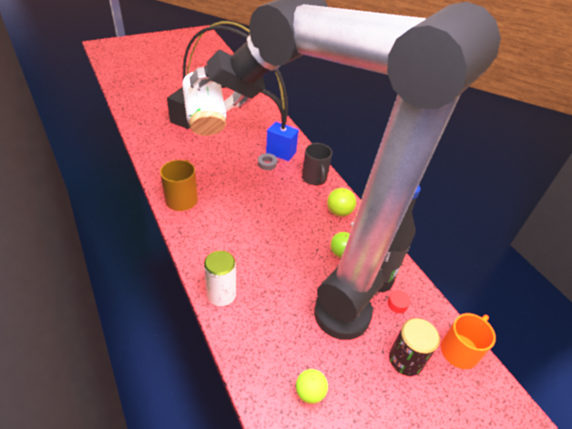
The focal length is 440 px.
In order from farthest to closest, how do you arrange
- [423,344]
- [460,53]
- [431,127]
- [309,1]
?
[423,344]
[309,1]
[431,127]
[460,53]

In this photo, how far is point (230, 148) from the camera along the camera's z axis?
1.383 metres

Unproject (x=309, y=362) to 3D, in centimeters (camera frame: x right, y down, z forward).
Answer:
(4.8, 30.3, 91.0)

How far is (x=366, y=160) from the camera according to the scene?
259.2cm

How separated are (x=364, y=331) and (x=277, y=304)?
0.660 ft

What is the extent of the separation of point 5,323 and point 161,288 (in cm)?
141.3

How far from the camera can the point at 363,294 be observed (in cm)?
86.8

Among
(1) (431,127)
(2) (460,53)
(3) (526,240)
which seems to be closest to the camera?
(2) (460,53)

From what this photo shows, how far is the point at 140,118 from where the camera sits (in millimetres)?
1459

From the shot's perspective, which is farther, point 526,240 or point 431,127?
point 526,240

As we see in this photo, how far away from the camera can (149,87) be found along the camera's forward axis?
159.5 cm

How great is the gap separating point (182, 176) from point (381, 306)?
0.620 meters

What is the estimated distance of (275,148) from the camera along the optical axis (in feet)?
4.416

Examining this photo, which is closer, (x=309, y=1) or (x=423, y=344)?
(x=309, y=1)

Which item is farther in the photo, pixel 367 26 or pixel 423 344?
pixel 423 344

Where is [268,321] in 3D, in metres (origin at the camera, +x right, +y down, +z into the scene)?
(-0.039, 0.235, 0.967)

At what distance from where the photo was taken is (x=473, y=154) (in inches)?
106.92

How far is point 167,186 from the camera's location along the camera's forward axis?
1.124 metres

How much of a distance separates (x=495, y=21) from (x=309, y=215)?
0.741m

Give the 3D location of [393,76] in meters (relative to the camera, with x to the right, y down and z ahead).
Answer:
(0.130, -0.168, 0.538)

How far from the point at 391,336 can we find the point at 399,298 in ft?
0.298

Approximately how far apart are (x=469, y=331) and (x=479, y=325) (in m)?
0.034

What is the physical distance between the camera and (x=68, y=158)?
2.408m
